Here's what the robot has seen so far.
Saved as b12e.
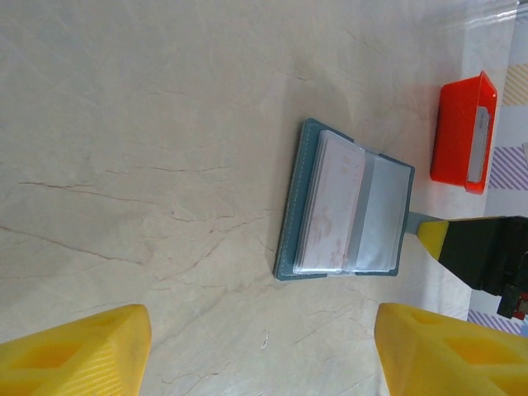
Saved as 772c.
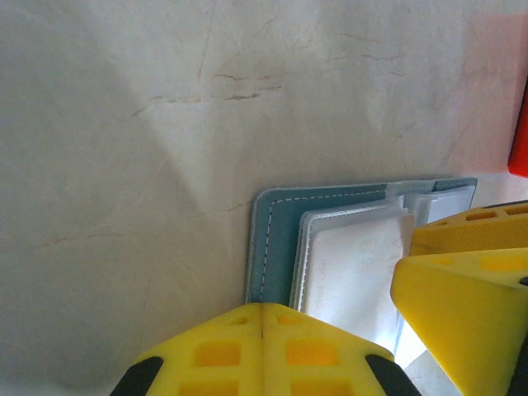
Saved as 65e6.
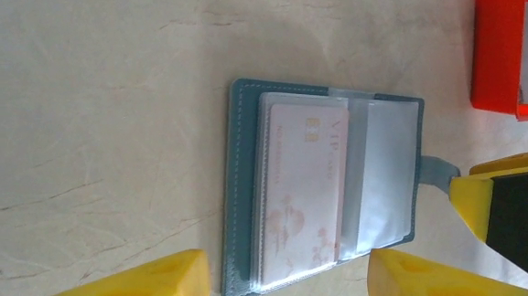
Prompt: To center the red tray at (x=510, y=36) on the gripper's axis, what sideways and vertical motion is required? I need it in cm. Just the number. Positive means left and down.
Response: -18.1, -1.7

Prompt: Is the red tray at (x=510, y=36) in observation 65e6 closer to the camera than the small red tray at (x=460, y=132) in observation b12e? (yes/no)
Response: yes

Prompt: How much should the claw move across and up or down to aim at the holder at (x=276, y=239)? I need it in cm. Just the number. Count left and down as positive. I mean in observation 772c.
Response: -0.4, -2.3

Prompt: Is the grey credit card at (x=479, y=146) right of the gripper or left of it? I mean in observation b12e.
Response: right

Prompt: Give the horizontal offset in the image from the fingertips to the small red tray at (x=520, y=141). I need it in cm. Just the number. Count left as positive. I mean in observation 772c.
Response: -19.2

